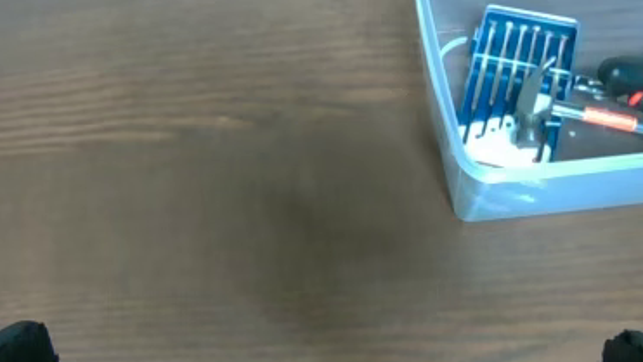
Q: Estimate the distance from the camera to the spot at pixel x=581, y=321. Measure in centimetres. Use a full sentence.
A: The distance between the camera and the spot at pixel x=581, y=321 comes out to 34 centimeters.
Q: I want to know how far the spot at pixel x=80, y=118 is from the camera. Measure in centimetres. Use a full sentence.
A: Judging by eye, the spot at pixel x=80, y=118 is 44 centimeters from the camera.
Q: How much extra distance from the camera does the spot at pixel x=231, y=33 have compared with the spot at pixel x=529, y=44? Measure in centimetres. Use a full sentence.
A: From the camera, the spot at pixel x=231, y=33 is more distant than the spot at pixel x=529, y=44 by 6 centimeters.
